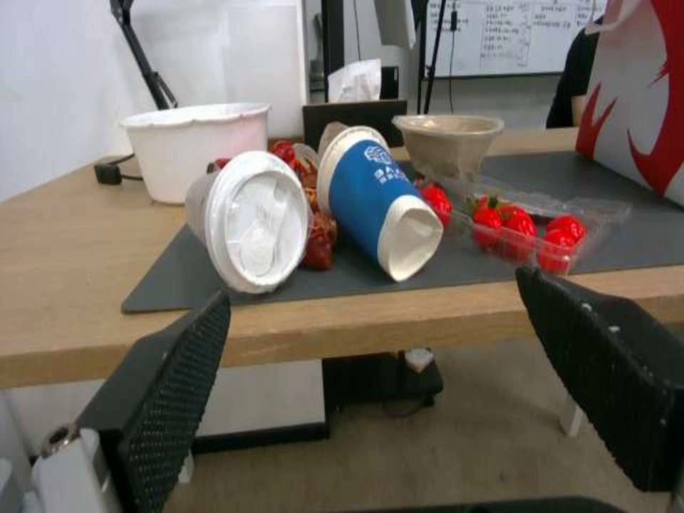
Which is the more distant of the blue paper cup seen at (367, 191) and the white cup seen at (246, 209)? It's the blue paper cup.
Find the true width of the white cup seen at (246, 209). About 7.9 centimetres.
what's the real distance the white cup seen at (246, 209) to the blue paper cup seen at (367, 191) Straight line: 10.2 centimetres.
